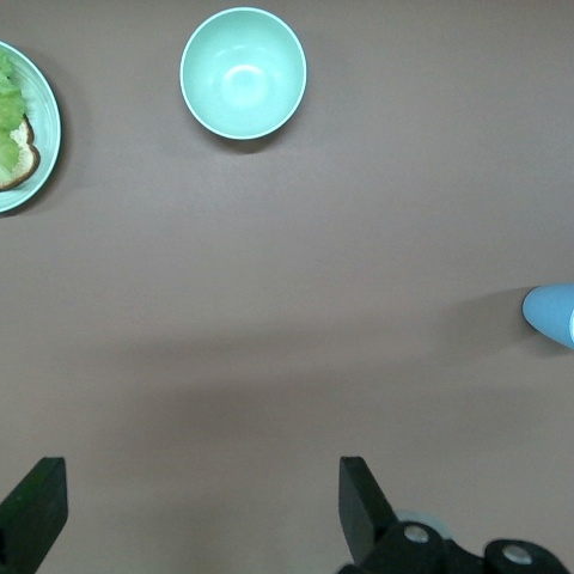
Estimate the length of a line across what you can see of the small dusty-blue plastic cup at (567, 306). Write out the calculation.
Actual size ≈ 7.2 cm
Opposite edges: (567, 284), (567, 346)
Size in pixels = 346 - 284 = 62 px
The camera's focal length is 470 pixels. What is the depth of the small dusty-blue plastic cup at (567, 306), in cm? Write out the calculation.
Distance = focal length · actual size / size in pixels = 470 · 7.2 / 62 = 54.6 cm
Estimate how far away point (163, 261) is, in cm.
57.7
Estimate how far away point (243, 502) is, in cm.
61.9
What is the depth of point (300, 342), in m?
0.589
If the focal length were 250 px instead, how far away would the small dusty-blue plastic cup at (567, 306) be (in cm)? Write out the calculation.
Distance = focal length · actual size / size in pixels = 250 · 7.2 / 62 = 29.0 cm
